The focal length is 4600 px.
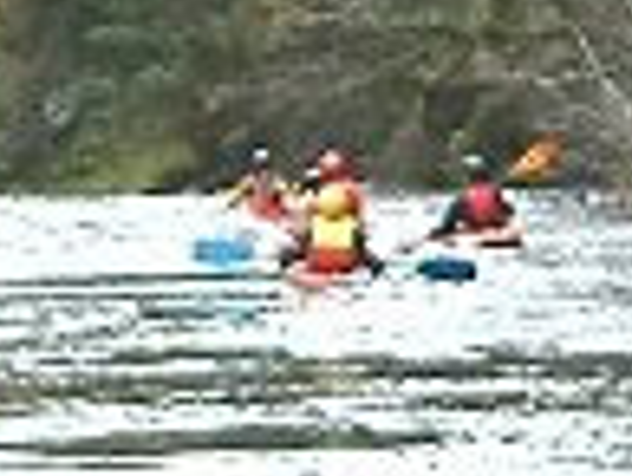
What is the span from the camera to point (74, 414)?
19815 millimetres

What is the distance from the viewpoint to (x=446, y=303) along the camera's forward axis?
2901 cm

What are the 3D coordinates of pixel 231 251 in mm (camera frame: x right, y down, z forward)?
(-655, 101, 35467)

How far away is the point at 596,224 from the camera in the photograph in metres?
41.7

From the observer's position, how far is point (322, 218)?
105 feet

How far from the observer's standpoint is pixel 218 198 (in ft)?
186

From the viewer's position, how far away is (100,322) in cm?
2785

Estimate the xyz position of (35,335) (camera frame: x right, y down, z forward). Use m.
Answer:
(-1.62, 0.56, 26.50)

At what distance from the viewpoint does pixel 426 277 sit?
103 ft

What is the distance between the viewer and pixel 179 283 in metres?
33.3

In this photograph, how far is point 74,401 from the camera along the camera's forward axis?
2066 centimetres

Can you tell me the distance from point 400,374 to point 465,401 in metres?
2.04

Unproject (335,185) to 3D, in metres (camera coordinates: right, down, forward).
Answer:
(0.13, -0.36, 31.77)
